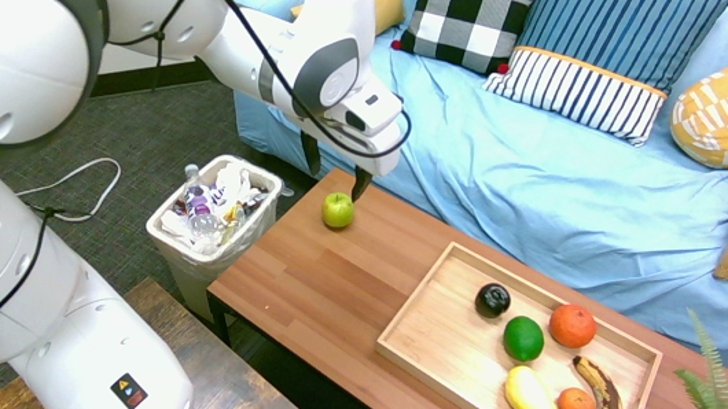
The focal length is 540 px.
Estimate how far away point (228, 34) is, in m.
0.431
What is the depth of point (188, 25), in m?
0.390
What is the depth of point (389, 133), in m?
0.714
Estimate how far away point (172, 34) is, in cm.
39.3
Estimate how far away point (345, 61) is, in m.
0.599
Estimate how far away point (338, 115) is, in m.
0.715
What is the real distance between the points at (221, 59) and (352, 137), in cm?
22.0
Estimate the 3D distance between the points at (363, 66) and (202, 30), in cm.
32.4
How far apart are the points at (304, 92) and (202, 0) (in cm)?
22.4
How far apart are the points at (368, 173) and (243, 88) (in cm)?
25.6
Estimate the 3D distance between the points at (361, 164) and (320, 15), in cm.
24.9
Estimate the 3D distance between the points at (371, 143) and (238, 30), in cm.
23.1
